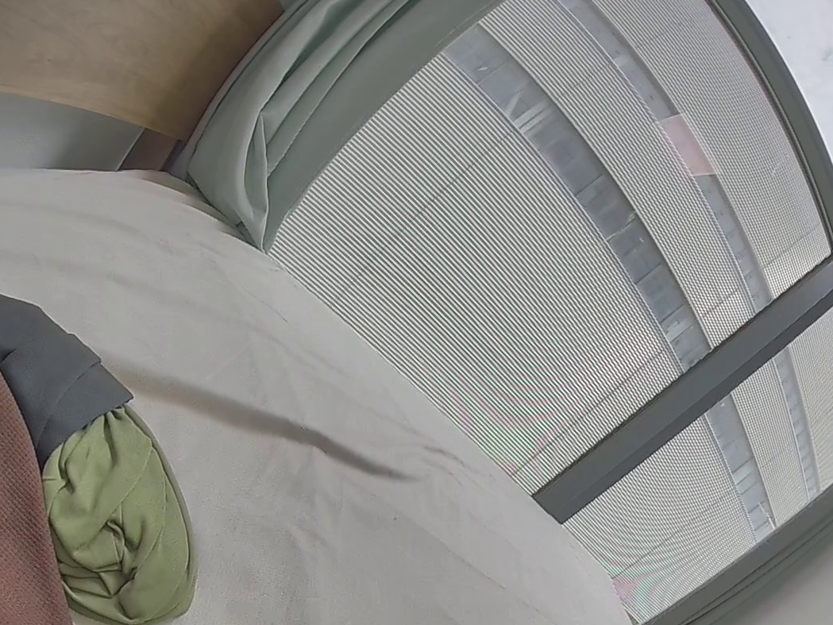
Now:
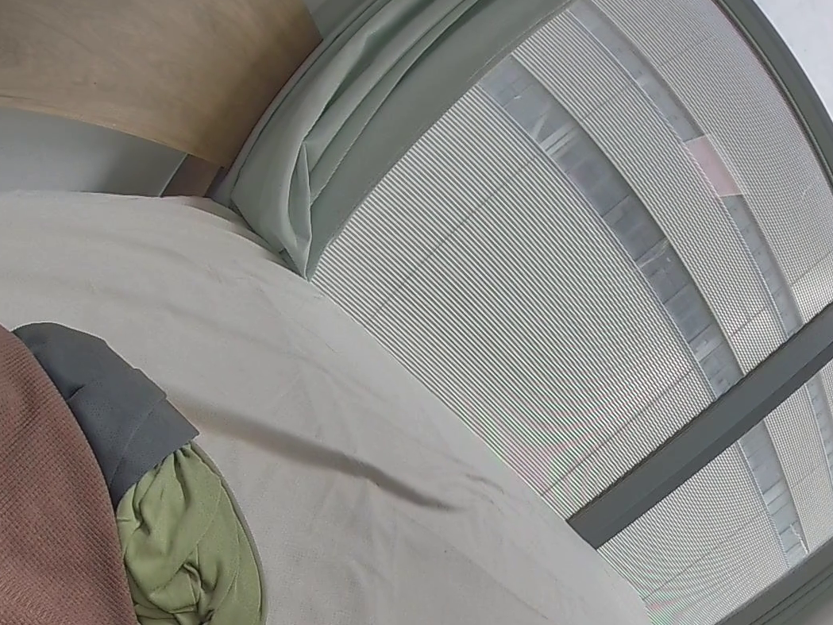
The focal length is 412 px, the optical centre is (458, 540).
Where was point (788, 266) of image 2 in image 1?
[760, 248]
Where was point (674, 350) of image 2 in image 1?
[644, 328]
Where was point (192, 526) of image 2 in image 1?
[117, 485]
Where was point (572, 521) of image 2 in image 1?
[537, 496]
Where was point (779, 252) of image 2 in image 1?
[747, 229]
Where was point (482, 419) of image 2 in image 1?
[444, 393]
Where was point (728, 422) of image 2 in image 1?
[693, 397]
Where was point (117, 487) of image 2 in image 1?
[44, 447]
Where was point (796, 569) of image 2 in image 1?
[763, 544]
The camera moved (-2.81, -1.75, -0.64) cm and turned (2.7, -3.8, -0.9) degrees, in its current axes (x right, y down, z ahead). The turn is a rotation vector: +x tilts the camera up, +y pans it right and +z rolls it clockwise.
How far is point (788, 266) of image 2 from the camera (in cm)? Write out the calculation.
Match in image 1: (760, 248)
Lens distortion: too large to triangulate
Estimated depth: about 102.5 cm
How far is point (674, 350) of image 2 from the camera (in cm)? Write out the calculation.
Match in image 1: (644, 328)
Lens distortion: too large to triangulate
Estimated depth: about 120.2 cm
